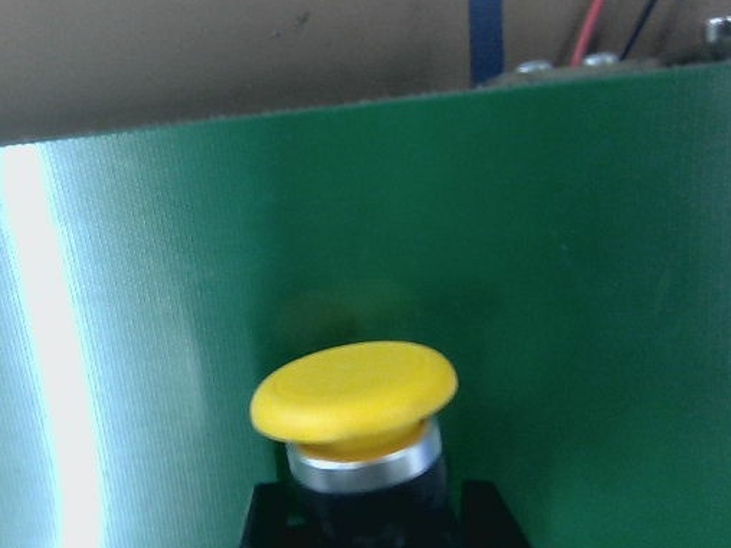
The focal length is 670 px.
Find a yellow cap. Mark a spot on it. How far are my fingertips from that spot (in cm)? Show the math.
Where the fingertips would meet: pixel (374, 527), depth ≈ 16.0 cm
Yellow cap: pixel (354, 403), depth ≈ 12.4 cm
Ahead = object depth - fingertip depth = 12.4 - 16.0 = -3.6 cm
Right of the fingertips ≈ -0.6 cm
Down from the fingertips ≈ -3.7 cm
Total distance = sqrt(ahead^2 + right^2 + down^2) = sqrt((-3.6)^2 + (-0.6)^2 + (-3.7)^2) = 5.2 cm
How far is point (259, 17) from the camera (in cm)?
20.6
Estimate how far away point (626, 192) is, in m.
0.145
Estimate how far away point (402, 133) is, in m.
0.142
